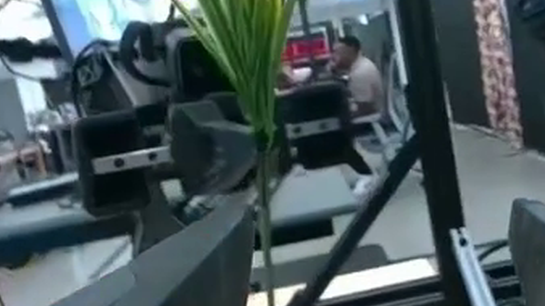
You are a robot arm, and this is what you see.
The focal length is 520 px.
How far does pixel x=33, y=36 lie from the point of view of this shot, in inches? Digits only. 46.8
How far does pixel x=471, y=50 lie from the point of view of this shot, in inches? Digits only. 191.5
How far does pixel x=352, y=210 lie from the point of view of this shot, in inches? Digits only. 39.3
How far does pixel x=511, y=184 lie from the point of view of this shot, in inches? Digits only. 144.4
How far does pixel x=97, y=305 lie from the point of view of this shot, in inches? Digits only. 2.7
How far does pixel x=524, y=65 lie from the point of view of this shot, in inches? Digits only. 159.9
